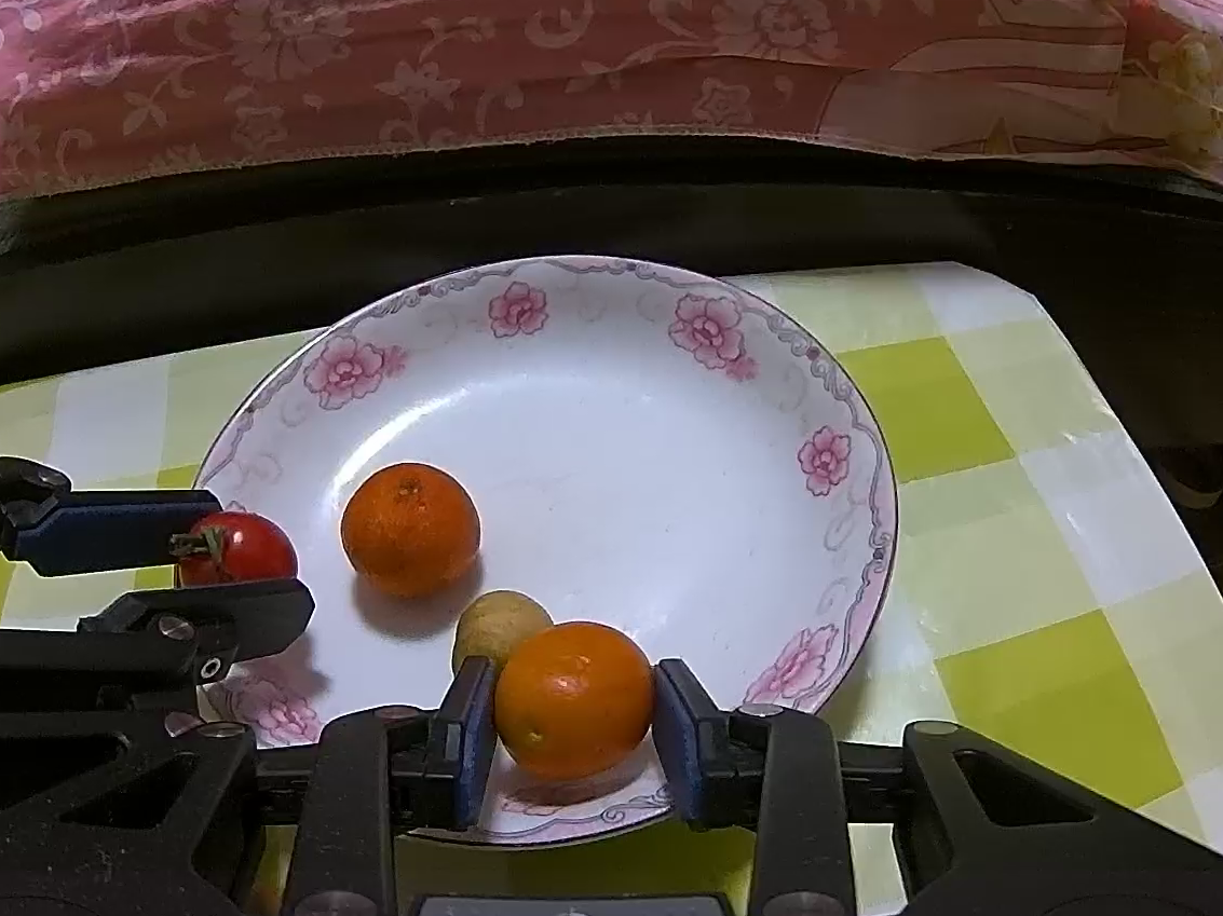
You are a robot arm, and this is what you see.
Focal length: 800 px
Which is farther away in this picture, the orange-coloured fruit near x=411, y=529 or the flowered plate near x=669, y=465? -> flowered plate
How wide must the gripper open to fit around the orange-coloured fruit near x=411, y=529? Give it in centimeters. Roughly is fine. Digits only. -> 3
